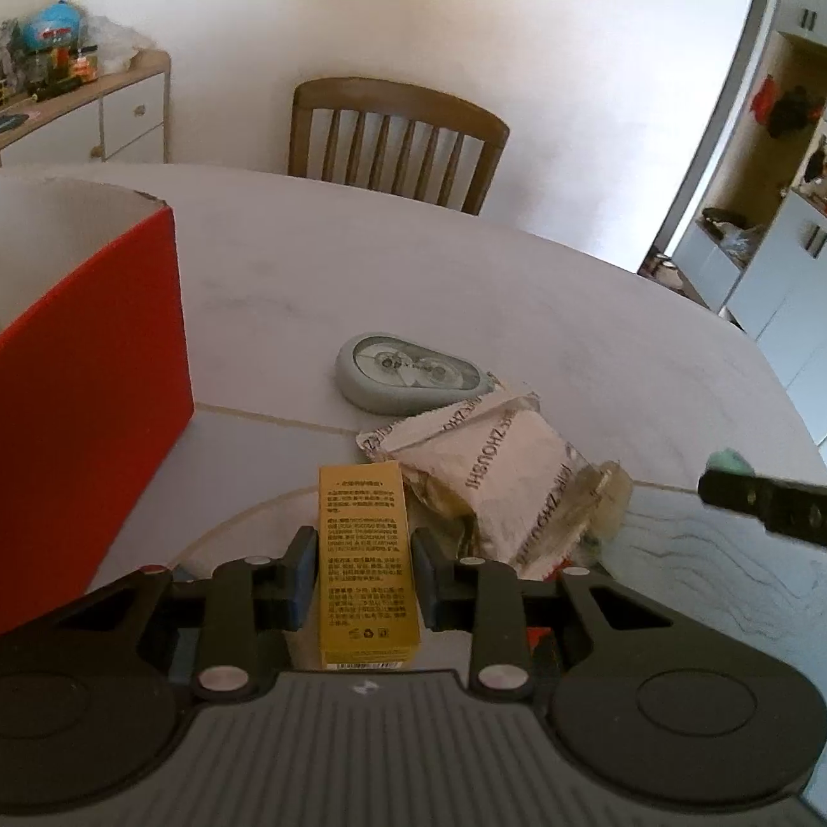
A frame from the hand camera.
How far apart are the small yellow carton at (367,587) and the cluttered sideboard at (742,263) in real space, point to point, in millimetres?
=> 2594 millimetres
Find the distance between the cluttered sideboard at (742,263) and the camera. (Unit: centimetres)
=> 170.3 centimetres
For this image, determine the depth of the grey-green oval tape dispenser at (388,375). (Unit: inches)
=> 8.9 inches
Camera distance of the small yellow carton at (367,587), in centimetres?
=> 12.1 centimetres
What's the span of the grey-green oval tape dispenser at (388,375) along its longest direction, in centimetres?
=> 6.2 centimetres
